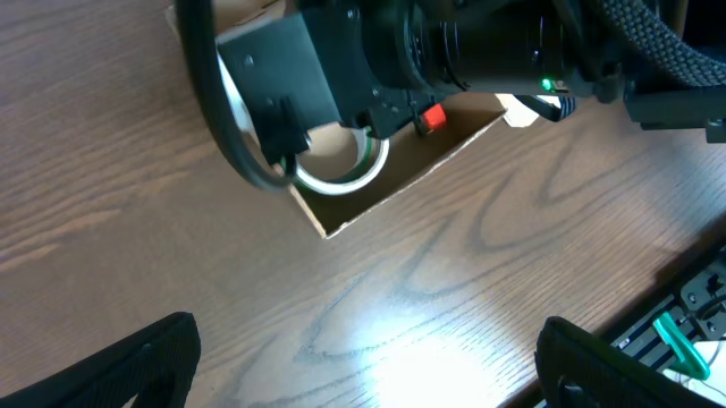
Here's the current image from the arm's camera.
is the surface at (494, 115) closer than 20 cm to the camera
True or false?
false
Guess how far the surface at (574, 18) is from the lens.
about 10.8 cm
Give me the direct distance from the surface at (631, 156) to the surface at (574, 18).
about 41.6 cm
